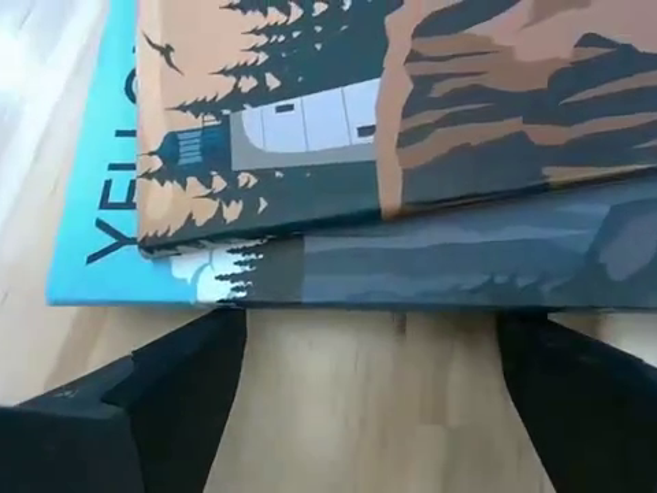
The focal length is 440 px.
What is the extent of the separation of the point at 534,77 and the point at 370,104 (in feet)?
0.111

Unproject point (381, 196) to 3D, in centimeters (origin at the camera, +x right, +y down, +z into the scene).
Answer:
(1.0, -1.0, 8.7)

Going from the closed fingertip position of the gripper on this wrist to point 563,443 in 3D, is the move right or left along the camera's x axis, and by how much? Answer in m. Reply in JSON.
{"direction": "right", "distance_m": 0.031}

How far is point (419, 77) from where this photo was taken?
0.093 meters

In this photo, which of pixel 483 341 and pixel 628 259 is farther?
pixel 483 341

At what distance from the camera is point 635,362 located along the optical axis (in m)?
0.071

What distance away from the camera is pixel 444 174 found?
86 mm

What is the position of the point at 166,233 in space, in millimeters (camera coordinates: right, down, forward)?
(-33, -3, 90)

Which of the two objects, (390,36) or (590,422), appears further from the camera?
(390,36)

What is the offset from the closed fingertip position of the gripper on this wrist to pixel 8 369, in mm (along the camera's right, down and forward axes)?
(-98, 13, 11)

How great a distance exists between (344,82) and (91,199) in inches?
2.47

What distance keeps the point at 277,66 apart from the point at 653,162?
7.8 centimetres

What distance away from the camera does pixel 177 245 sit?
9.1 centimetres

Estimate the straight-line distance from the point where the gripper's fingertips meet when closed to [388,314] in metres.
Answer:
0.005

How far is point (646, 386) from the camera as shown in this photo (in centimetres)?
6.3

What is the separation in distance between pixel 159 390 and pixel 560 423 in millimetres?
69

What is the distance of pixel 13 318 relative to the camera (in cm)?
12.4

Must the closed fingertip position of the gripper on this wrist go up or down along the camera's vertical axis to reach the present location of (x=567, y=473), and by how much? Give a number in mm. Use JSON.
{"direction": "down", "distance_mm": 20}

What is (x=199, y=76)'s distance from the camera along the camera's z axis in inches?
3.97

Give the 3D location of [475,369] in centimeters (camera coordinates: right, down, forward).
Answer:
(3.5, 2.9, 10.3)

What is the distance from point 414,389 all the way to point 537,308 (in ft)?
0.118

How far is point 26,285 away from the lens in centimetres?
12.7

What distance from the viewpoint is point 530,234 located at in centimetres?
8.4
